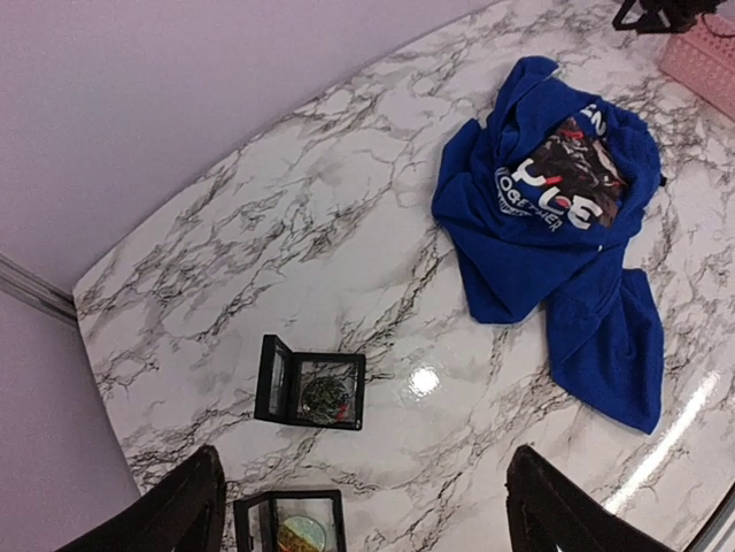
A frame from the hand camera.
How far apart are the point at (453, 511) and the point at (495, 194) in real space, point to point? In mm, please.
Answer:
297 millimetres
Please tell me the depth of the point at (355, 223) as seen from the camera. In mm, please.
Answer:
421 millimetres
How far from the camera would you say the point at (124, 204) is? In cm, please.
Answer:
45.3 centimetres
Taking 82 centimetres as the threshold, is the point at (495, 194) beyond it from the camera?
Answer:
no
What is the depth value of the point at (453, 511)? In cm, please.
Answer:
28.6 centimetres
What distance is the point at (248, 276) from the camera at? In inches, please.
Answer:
16.4 inches
